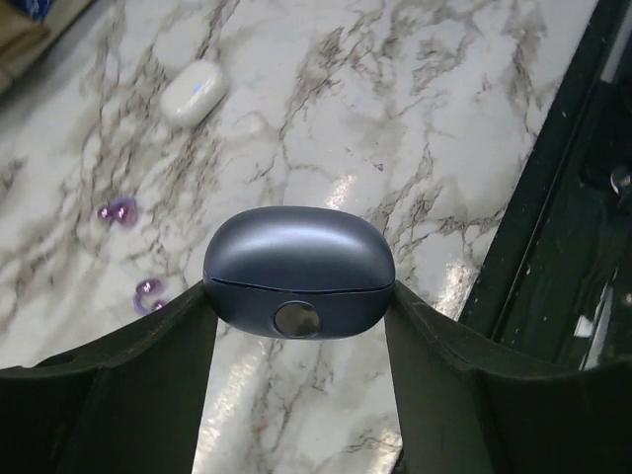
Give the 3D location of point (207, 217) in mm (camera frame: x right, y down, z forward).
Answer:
(-89, -19, 312)

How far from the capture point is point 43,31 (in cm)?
31.1

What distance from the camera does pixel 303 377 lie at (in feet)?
0.905

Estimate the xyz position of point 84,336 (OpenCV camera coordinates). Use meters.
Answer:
(-0.173, 0.070, 0.283)

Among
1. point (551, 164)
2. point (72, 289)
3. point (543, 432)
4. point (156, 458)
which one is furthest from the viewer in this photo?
point (551, 164)

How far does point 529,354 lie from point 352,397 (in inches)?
5.34

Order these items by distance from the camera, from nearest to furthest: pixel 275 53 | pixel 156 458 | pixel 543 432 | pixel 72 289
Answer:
pixel 543 432 → pixel 156 458 → pixel 72 289 → pixel 275 53

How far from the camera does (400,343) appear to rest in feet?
0.381

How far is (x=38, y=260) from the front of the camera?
0.986 feet

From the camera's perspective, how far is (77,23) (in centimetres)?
37.2

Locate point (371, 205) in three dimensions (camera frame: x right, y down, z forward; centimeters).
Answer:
(4.3, -2.9, 31.6)

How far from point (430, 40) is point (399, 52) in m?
0.033

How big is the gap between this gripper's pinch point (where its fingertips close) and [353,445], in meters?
0.169

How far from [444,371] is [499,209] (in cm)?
27.3

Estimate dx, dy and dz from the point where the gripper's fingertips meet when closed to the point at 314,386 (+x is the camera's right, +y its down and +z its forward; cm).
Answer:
(0.3, 8.4, 12.5)

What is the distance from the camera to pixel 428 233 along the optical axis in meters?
0.309

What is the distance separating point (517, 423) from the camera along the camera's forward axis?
0.054m

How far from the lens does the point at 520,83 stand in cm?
35.3

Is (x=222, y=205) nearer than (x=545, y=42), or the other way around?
(x=222, y=205)

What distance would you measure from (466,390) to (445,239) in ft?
0.835

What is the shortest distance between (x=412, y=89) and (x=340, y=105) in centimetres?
6.8

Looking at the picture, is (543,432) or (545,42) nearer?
(543,432)

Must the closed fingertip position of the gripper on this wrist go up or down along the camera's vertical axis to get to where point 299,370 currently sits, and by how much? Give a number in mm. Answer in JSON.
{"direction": "down", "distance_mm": 74}

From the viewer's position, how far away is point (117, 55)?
1.182 feet

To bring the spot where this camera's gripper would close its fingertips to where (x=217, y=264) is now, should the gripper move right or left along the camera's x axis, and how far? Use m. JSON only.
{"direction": "left", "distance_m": 0.025}

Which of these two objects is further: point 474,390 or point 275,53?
point 275,53

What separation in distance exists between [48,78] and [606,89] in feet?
1.686
